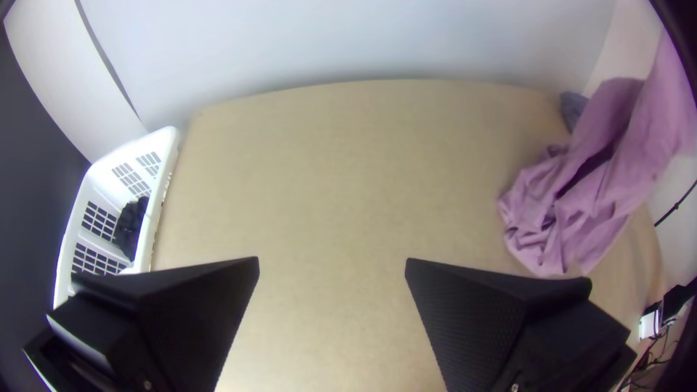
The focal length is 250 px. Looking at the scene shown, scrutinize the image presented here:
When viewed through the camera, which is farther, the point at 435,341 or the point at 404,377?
the point at 404,377

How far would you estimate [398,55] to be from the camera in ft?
1.957

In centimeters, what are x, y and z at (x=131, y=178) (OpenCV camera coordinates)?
(-54.9, -6.3, 52.5)

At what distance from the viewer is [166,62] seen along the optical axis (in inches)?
21.69

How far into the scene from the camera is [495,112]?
0.416 metres

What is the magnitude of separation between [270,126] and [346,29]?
358mm

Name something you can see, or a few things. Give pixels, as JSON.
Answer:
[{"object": "raised shirt", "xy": [581, 197]}]

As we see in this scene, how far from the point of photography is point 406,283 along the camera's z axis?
0.273 m

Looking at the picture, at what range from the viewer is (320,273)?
0.289 meters

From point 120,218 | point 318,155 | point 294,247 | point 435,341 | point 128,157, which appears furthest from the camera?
point 120,218

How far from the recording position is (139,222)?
0.554 metres

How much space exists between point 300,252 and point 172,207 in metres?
0.238

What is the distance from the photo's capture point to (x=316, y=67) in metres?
0.631

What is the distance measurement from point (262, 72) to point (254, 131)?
327mm

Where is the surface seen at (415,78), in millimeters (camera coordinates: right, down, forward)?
(253, -368, 655)

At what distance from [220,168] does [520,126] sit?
0.586m

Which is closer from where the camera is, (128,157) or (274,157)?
(274,157)

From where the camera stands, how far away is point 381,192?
1.113 feet
